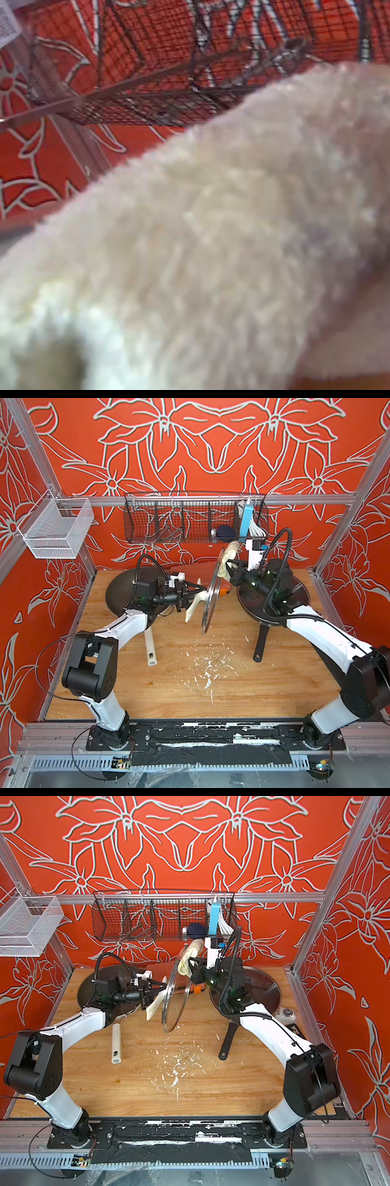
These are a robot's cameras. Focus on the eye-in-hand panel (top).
Where along the depth axis is the cloth seen at (215, 291), counting from the camera, in cm? Round it.
Roughly 7 cm from the viewpoint.
Of the surface at (149, 53) and the surface at (209, 263), which has the smaller depth?
Closer: the surface at (209, 263)
Guess how far the surface at (181, 355) is from the lens. In cm, please. Round it.
Estimated at 7 cm.
depth of the surface at (110, 154) relative to the surface at (137, 289), how much more
In cm, please. Round it.
It's 76 cm deeper.
how far apart the surface at (181, 355) and the cloth seen at (215, 291)
In cm, please. Round it.
Estimated: 1 cm.
